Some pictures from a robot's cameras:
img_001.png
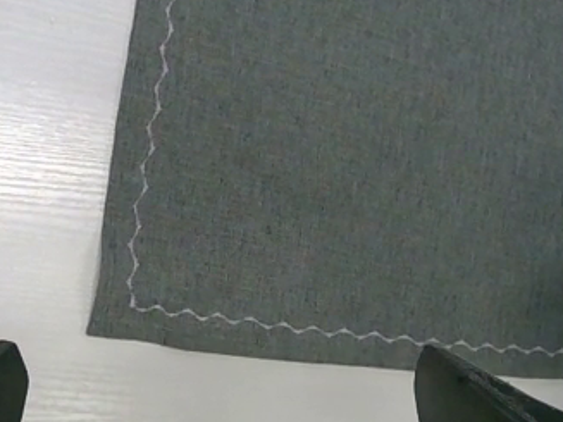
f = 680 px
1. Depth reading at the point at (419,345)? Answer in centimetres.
45.1 cm
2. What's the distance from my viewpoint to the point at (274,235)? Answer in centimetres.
41.6 cm
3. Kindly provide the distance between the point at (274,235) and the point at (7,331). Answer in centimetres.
16.5 cm
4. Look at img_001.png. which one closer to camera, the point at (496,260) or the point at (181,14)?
the point at (181,14)
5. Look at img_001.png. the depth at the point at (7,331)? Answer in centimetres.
35.5 cm
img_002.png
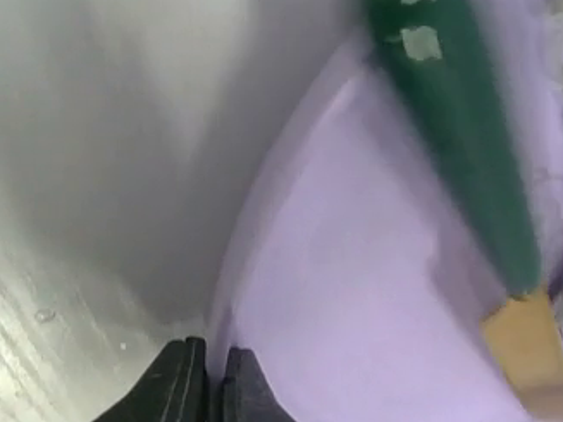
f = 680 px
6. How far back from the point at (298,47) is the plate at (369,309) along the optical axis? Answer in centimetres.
4.7 cm
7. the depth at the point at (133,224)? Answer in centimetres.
13.0 cm
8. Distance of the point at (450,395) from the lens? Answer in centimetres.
21.0 cm
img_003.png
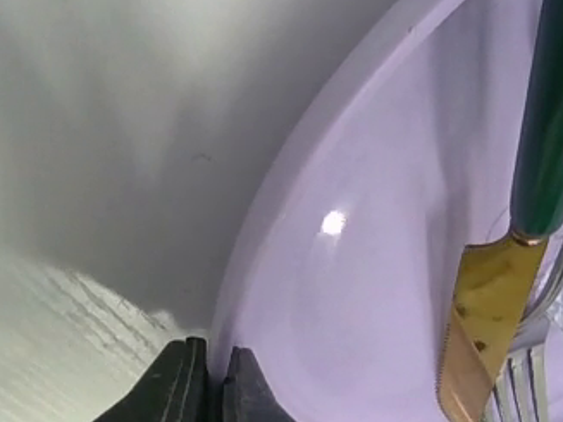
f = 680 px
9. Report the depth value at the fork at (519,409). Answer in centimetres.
21.1 cm
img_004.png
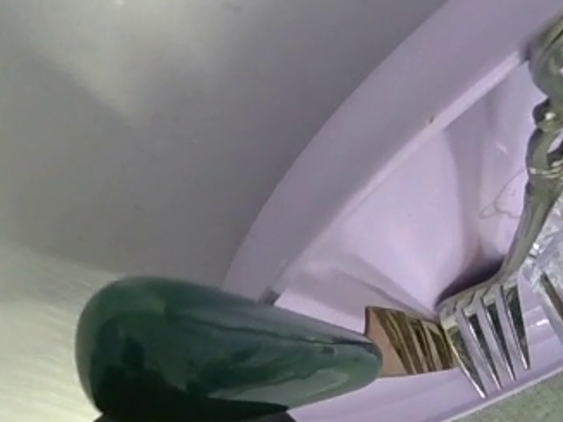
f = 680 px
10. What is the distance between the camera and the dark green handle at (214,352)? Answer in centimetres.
8.5 cm
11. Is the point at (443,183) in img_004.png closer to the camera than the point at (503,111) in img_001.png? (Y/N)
Y
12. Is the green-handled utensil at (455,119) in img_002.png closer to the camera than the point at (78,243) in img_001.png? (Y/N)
Y
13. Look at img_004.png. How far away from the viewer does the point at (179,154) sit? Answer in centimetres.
13.3 cm
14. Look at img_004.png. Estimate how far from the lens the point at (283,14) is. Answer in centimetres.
12.4 cm
